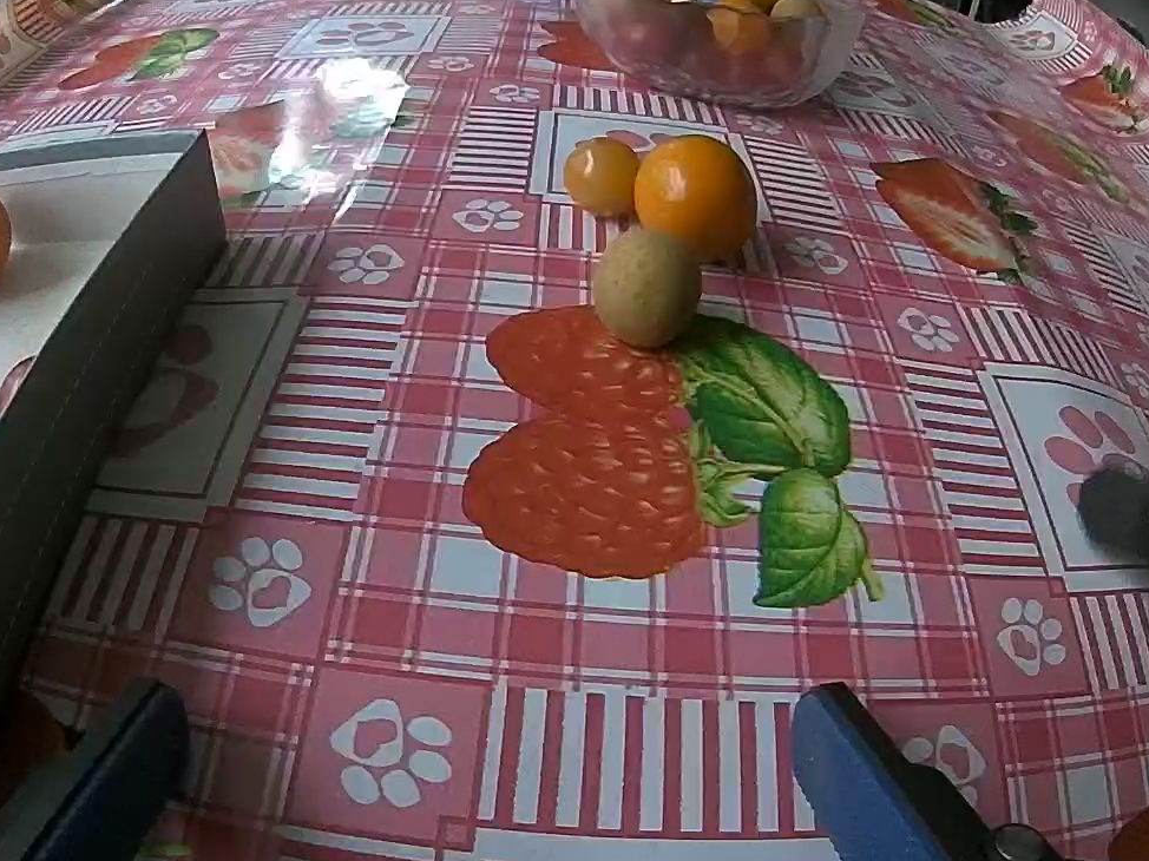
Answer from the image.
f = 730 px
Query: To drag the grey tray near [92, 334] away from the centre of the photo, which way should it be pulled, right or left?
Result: Left.
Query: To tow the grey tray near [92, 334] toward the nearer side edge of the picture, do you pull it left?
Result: Yes.
